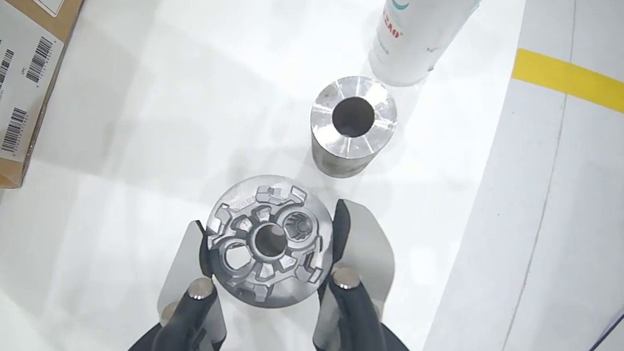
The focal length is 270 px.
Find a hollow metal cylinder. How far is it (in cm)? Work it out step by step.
Location: (353, 134)
Endpoints: (311, 126), (395, 126)
Size in pixels = 395 - 311 = 84 px
Real size: about 3.7 cm
Depth = focal length * real size / size in pixels = 270 * 3.7 / 84 = 11.9 cm
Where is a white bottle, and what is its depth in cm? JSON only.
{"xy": [431, 3], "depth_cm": 9.5}
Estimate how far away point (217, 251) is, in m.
0.109
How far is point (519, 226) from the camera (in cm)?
69.2
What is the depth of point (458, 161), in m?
0.164
